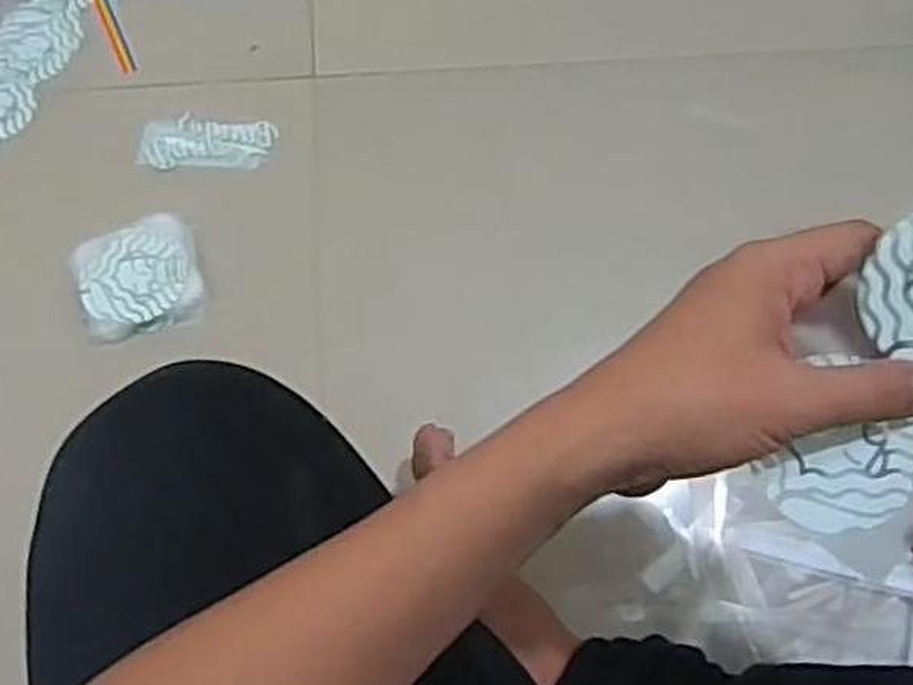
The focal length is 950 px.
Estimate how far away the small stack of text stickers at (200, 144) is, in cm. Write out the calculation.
Edge pixels: (138, 145), (277, 143)
True size ≈ 11.0 cm
Apparent size = sqrt((277 - 138)^2 + (145 - 143)^2) = 139 px
Distance from the camera = focal length * true size / apparent size = 950 * 11.0 / 139 = 75.2 cm
